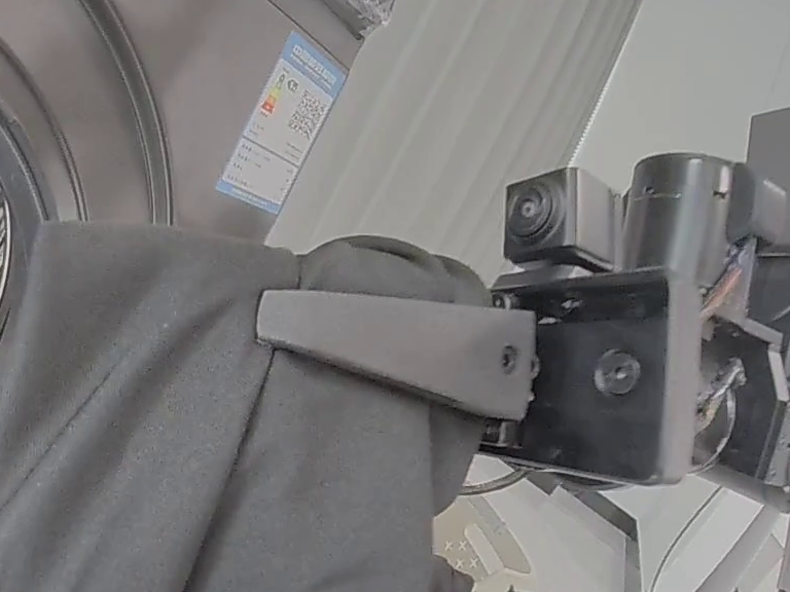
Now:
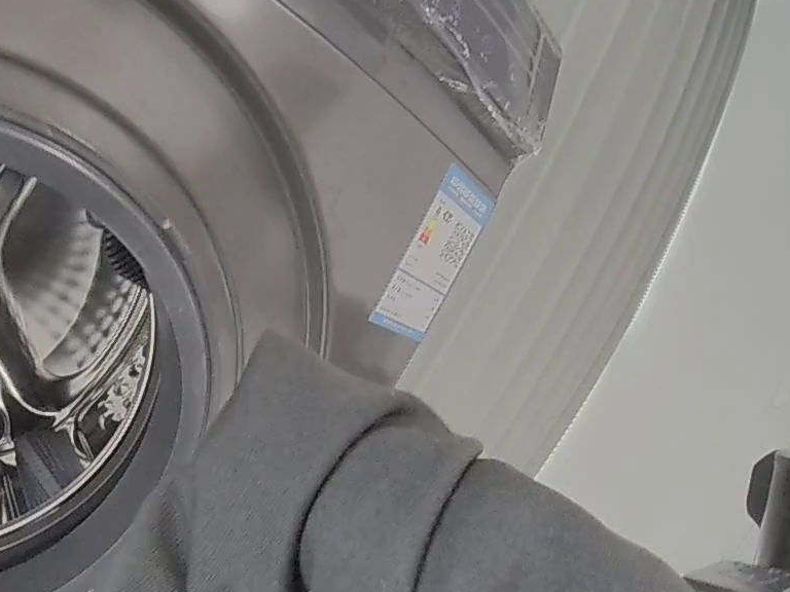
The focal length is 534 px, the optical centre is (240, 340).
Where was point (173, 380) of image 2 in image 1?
[22, 256]
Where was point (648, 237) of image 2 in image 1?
[550, 149]
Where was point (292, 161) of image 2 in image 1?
[118, 27]
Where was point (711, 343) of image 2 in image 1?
hidden
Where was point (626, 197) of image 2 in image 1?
[527, 108]
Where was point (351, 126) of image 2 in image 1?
out of view
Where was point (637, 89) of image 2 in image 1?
[537, 1]
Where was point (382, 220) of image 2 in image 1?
[221, 87]
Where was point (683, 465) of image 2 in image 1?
hidden
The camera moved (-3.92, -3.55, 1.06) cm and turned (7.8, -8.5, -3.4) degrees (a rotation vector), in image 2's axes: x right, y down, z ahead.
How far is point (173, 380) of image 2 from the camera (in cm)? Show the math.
Match in image 1: (22, 256)
Lens distortion: too large to triangulate
Depth by eye ≈ 29.3 cm
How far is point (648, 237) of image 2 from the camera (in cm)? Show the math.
Match in image 1: (550, 149)
Lens distortion: too large to triangulate
Depth by eye ≈ 175.7 cm
